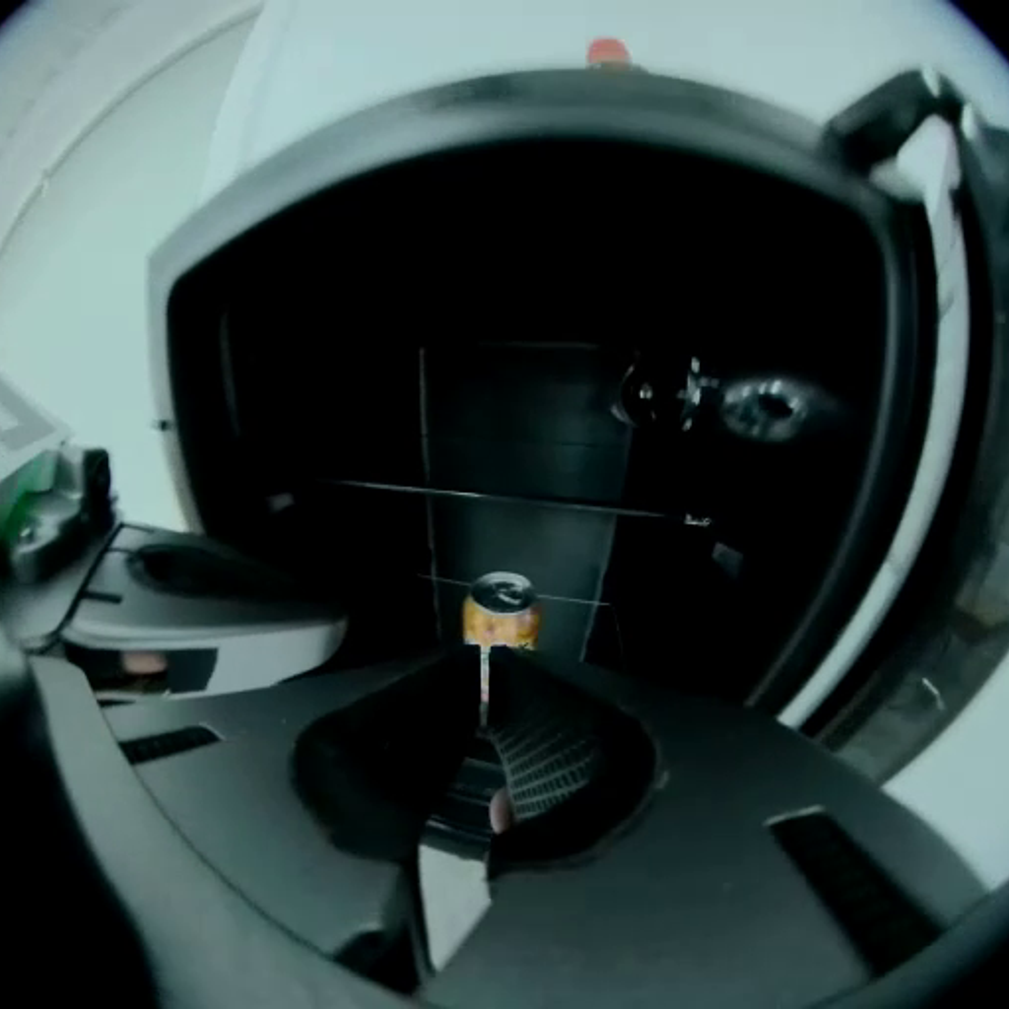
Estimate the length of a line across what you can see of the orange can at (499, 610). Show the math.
Actual span: about 5.9 cm
Opposite edges: (464, 610), (538, 610)
Span in the image = 538 - 464 = 74 px
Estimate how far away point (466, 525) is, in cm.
42.7
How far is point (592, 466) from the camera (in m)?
0.360
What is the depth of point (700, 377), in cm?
11.4
